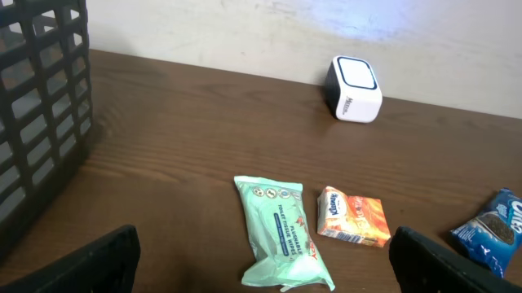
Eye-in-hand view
I need the approach-axis distance from the fingertips to the wipes packet at (x=289, y=265). Measure in inches. Return JSON.
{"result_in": 3.6}
wrist camera vertical offset from the gripper's centerline to the wipes packet at (x=289, y=265)
Measure in inches. Return JSON. Positive means down.
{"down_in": 4.9}
Which direction, left or right, aligns the end effector with the orange packet at (x=352, y=220)? Return JSON.
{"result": "right"}
how far sideways is the blue Oreo pack at (x=488, y=235) from the tool tip
Measure in inches. Return JSON. Count right as positive.
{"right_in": 10.3}
To get my fingers lined up with the wipes packet at (x=289, y=265), which way and how far do I move sideways, in inches? Return JSON. Use signs: + is right.
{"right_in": 0.9}
How far away does the orange packet at (x=352, y=220) sit from the point where this was shot, in inches? Return JSON.
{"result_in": 11.3}
How much approach distance remains between the fingertips and the blue Oreo pack at (x=488, y=235), in inches? Return JSON.
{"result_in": 6.3}
